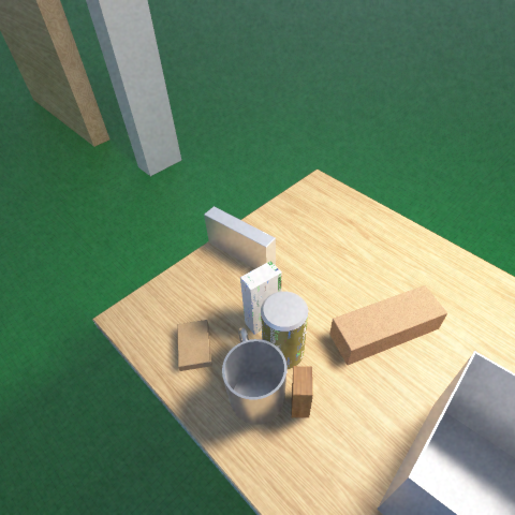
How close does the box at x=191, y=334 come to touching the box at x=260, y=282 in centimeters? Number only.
6.1
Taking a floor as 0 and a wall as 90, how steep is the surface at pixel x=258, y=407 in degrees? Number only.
89
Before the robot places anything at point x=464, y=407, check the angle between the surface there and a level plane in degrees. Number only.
90
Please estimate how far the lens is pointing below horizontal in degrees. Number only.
48
